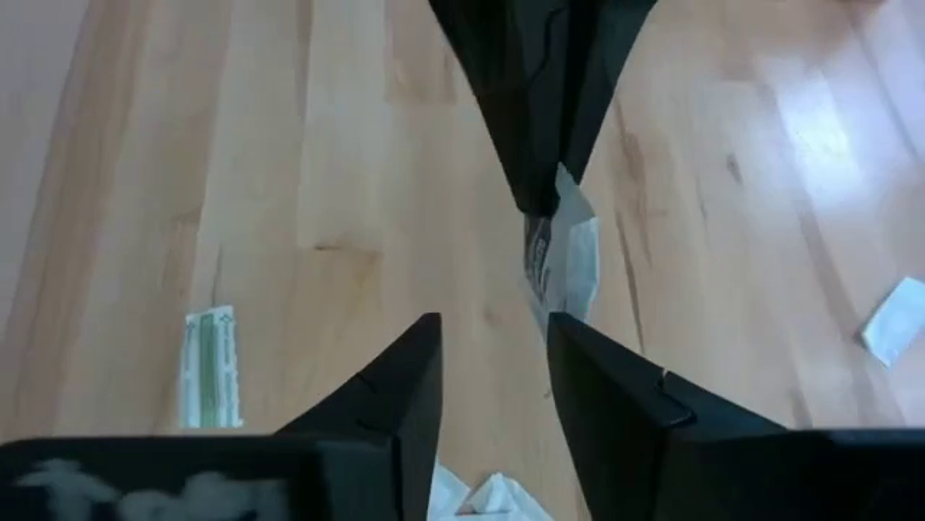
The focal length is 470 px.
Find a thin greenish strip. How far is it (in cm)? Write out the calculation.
Location: (207, 324)
Endpoints: (208, 314), (208, 427)
Size in the image = 427 - 314 = 113 px
True size ≈ 4.9 cm
Depth = focal length · true size / size in the image = 470 · 4.9 / 113 = 20.4 cm
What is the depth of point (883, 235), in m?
0.29
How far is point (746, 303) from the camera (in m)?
0.26
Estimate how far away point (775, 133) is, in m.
0.30
